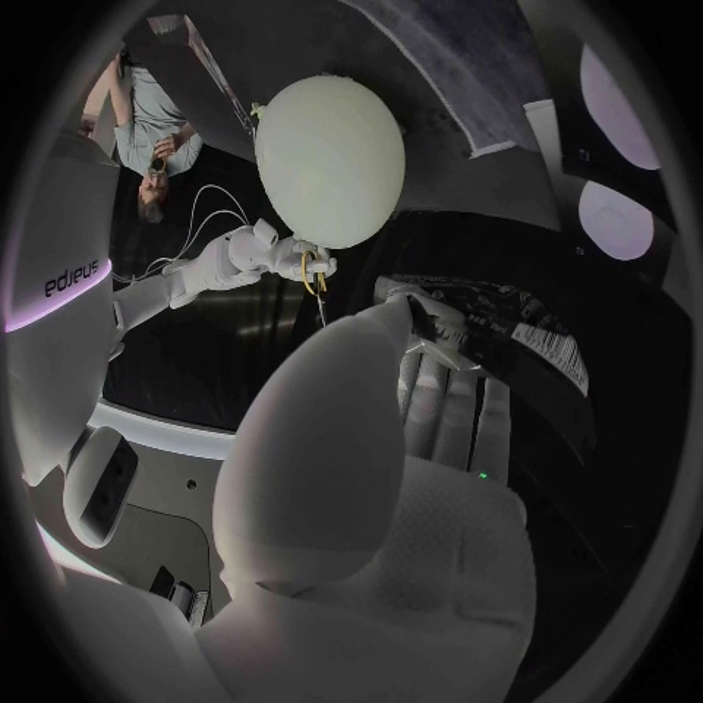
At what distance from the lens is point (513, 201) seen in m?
0.181

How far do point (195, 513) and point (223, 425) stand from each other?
0.529 metres

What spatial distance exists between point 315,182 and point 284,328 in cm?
116.3

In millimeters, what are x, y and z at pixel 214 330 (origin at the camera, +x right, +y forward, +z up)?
(-832, 1025, 96)

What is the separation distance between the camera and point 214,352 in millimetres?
1059

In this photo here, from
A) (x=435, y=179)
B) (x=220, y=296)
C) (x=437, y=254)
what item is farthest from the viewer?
(x=220, y=296)

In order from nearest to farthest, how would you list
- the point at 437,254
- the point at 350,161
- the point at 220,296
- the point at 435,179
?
1. the point at 350,161
2. the point at 435,179
3. the point at 437,254
4. the point at 220,296

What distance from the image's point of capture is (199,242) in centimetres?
88.5

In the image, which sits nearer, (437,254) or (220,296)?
(437,254)

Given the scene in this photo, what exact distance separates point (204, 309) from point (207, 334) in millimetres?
123

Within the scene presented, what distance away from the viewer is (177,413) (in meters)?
1.022

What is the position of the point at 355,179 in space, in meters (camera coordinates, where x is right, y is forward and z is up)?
(0.002, 0.159, 0.126)

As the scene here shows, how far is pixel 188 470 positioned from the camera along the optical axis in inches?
36.51

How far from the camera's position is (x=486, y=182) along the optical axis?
19.0 cm

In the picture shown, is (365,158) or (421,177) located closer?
(365,158)

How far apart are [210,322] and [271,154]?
1153 millimetres

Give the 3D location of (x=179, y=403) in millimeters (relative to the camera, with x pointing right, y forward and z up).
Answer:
(-1163, 1013, -285)

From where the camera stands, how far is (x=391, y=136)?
153 mm

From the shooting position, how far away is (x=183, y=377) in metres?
0.994

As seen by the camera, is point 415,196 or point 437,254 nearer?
point 415,196

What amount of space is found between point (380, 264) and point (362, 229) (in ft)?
2.600

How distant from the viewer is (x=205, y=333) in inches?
39.52

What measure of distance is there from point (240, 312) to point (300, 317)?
0.386 m
